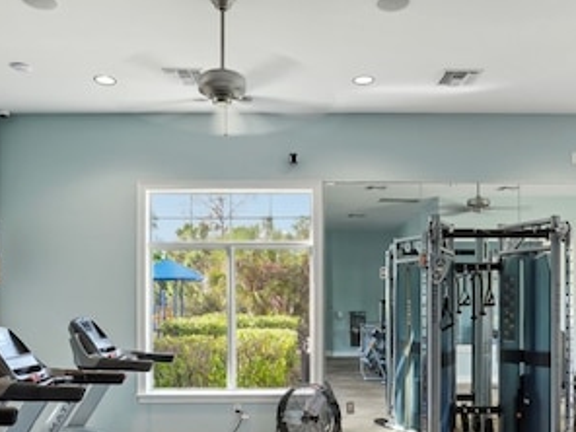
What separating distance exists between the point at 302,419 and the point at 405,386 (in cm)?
116

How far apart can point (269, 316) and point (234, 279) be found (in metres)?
0.51

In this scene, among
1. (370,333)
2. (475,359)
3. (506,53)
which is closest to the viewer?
(506,53)

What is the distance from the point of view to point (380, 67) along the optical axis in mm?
4575

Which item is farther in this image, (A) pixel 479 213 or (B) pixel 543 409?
(A) pixel 479 213

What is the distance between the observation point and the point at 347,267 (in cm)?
570

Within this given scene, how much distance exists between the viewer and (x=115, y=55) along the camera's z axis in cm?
438

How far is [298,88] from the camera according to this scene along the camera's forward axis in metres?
5.02

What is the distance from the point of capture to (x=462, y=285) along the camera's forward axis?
518cm

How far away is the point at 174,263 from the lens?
564 centimetres

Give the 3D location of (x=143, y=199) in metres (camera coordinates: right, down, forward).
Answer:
(-1.42, -0.13, 5.58)

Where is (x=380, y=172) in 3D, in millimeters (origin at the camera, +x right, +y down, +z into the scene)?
(919, -405, 5605)

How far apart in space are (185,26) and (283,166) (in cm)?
195

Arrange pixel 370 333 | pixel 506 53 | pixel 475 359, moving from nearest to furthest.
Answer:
pixel 506 53 < pixel 475 359 < pixel 370 333

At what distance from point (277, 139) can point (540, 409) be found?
136 inches

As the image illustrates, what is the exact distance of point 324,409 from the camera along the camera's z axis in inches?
194

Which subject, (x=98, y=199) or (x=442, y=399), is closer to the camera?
(x=442, y=399)

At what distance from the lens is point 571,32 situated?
3.97m

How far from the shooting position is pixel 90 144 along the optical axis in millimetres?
5681

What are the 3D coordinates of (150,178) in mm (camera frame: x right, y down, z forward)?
(-1341, -341, 5614)

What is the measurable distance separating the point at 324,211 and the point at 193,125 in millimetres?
1529

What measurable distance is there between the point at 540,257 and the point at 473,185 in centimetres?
119
